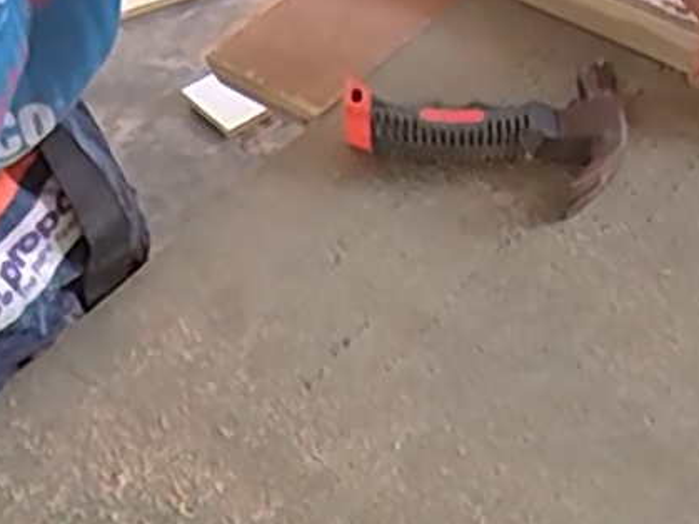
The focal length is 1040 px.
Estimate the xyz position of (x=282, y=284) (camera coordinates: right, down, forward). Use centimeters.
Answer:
(-3.3, 1.2, 54.3)

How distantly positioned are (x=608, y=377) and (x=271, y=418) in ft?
0.529

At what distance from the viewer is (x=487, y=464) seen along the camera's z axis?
1.522 ft

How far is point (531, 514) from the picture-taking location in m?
0.445

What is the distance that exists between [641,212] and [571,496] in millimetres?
182

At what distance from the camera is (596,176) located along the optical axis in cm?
55.7

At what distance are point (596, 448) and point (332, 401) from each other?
125mm

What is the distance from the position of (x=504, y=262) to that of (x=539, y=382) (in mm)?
77

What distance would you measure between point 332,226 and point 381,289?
0.051m

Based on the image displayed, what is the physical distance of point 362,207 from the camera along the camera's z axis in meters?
0.577

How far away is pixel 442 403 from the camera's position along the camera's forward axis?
48.7 cm

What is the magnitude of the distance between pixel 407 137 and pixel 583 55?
0.456ft

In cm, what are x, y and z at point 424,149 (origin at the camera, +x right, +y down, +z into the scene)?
(4.3, -6.3, 59.3)

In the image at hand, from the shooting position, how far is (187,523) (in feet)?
1.501

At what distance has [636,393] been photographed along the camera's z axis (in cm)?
48.2

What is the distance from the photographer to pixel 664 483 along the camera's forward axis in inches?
17.52

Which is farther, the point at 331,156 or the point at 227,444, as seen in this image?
the point at 331,156

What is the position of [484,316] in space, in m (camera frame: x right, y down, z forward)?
(0.068, 0.027, 0.518)

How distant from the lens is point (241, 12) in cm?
202.8
